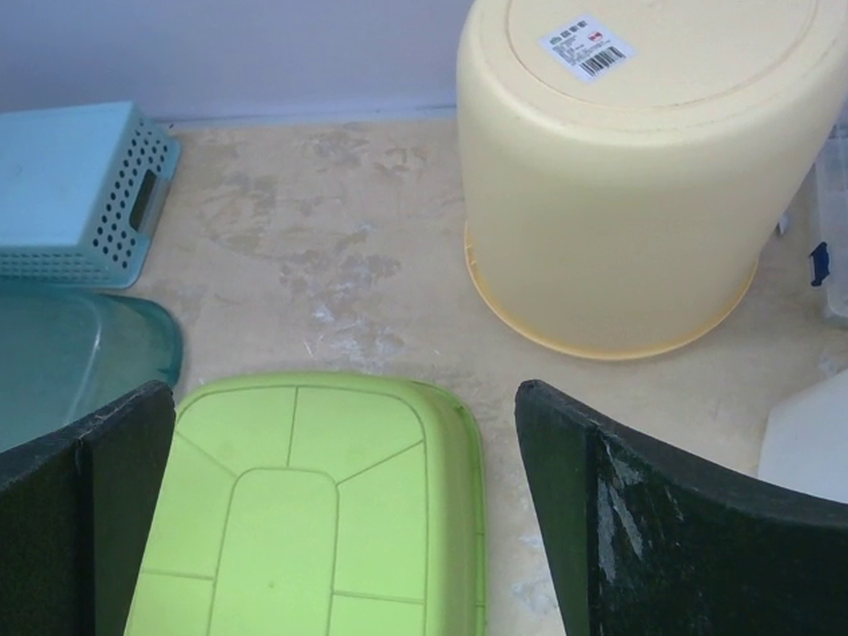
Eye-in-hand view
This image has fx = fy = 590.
* **fingertips → the container at (650, 110) (cm):** 23.5
* **the barcode label at (589, 50) lateral side:** right
* **TCP to the barcode label at (589, 50) along tool axis (cm):** 22.6
